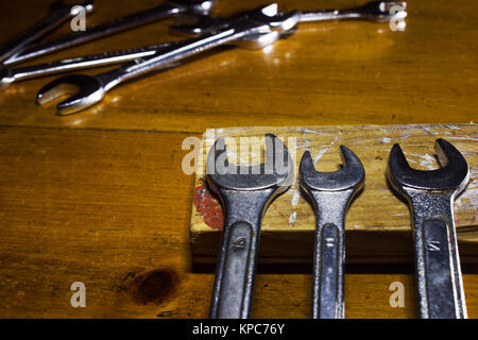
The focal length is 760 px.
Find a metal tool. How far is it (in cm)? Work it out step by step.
Location: (242, 221)
Edges: (225, 317), (268, 134)
Size in the image = √((268 − 225)² + (317 − 134)²) = 188 px
True size ≈ 8.7 cm
Depth = focal length × true size ÷ size in the image = 760 × 8.7 ÷ 188 = 35.2 cm
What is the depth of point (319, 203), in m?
0.35
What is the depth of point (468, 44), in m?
0.49
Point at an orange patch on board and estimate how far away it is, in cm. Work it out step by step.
Location: (208, 206)
Edges: (199, 180), (220, 230)
Size in the image = √((220 − 199)² + (230 − 180)²) = 54 px
True size ≈ 2.6 cm
Depth = focal length × true size ÷ size in the image = 760 × 2.6 ÷ 54 = 36.6 cm
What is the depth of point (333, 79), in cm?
46.4
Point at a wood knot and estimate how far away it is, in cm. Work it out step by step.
Location: (153, 286)
Edges: (130, 291), (176, 279)
Size in the image = √((176 − 130)² + (291 − 279)²) = 48 px
True size ≈ 2.3 cm
Depth = focal length × true size ÷ size in the image = 760 × 2.3 ÷ 48 = 36.4 cm
